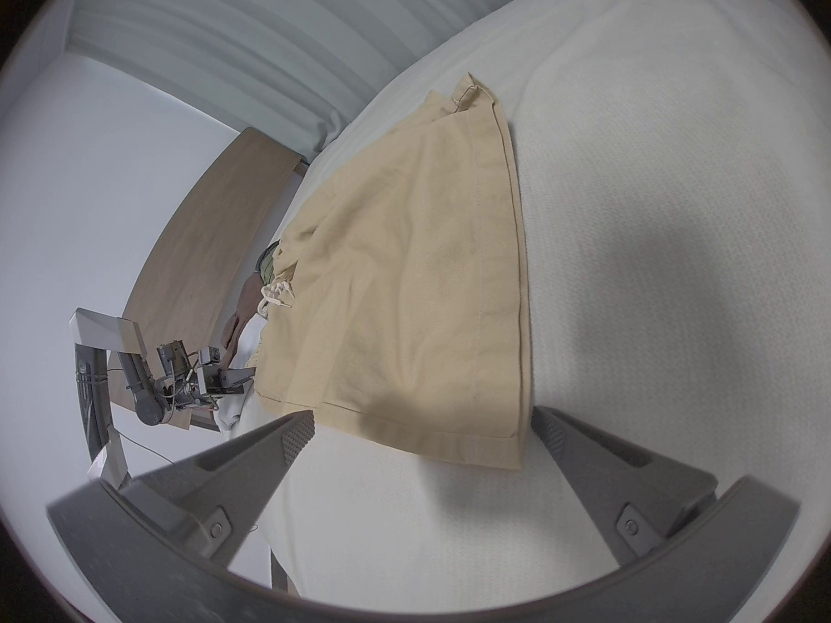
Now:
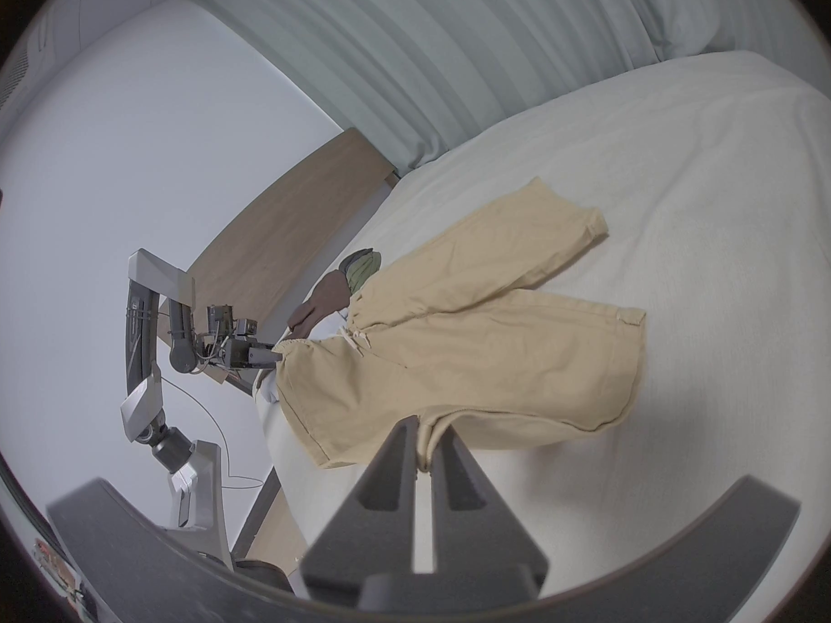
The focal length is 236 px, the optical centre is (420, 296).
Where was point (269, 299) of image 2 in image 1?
[206, 326]
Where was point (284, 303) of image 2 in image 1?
[222, 326]
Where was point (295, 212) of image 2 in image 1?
[208, 229]
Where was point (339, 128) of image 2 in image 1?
[236, 132]
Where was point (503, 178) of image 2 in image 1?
[390, 121]
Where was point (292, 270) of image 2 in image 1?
[220, 290]
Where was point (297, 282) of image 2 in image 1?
[229, 301]
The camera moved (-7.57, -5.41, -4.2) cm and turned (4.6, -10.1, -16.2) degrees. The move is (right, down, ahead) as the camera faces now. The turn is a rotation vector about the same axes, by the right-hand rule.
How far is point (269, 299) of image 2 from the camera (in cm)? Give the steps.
Match in image 1: (206, 326)
Lens distortion: too large to triangulate
Depth ~ 93.4 cm
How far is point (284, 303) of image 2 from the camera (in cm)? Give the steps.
Match in image 1: (222, 326)
Lens distortion: too large to triangulate
Depth ~ 98.3 cm
